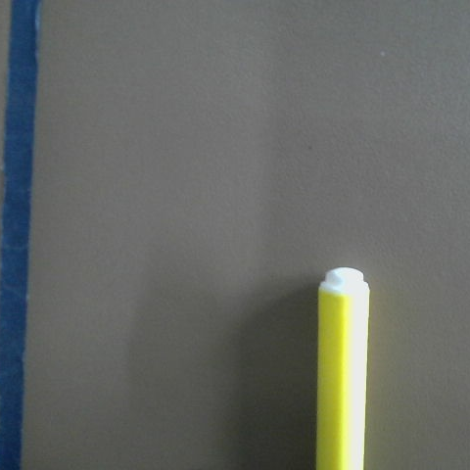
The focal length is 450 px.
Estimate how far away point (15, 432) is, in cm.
15.6
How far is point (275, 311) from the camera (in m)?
0.153
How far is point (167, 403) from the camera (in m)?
0.155
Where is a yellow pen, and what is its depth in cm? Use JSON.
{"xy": [344, 291], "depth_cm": 13.9}
